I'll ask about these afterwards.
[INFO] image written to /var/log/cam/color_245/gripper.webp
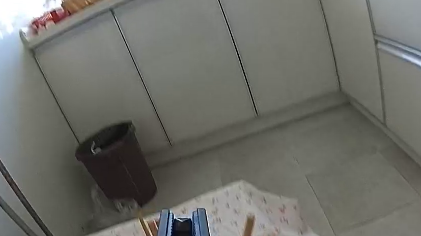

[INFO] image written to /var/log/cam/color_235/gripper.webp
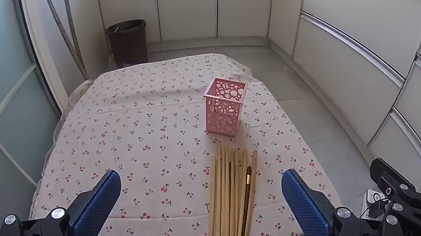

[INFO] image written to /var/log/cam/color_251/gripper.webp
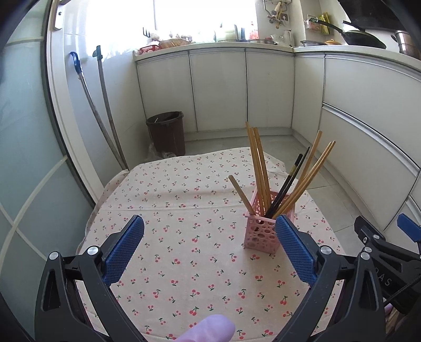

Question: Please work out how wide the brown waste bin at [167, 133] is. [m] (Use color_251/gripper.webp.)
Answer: 0.223

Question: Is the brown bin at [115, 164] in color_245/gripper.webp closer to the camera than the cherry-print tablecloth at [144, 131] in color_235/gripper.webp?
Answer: No

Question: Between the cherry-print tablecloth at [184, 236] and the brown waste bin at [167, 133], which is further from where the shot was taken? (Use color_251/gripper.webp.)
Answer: brown waste bin

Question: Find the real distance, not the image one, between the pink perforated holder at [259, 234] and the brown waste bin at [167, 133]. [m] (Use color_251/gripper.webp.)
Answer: 0.869

